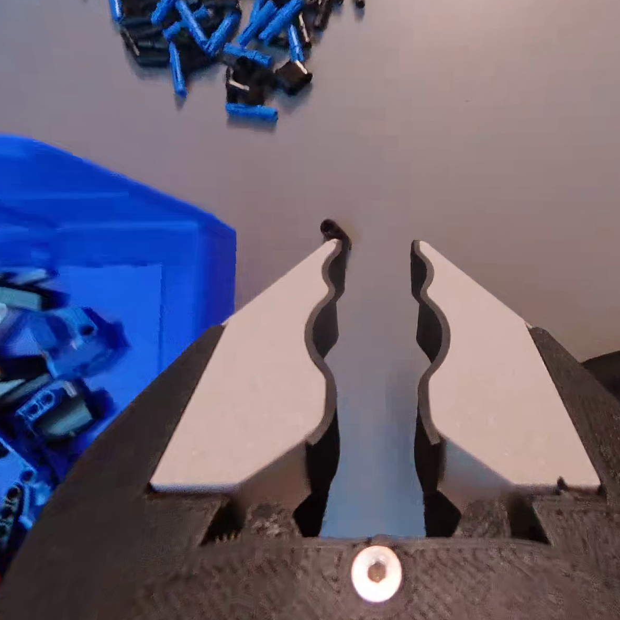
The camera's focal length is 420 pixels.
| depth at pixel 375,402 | 7.2 inches. |
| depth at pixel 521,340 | 3.4 inches. |
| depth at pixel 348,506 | 7.2 inches. |
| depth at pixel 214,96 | 8.1 inches. |
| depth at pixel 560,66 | 6.4 inches. |
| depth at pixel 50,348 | 8.3 inches. |
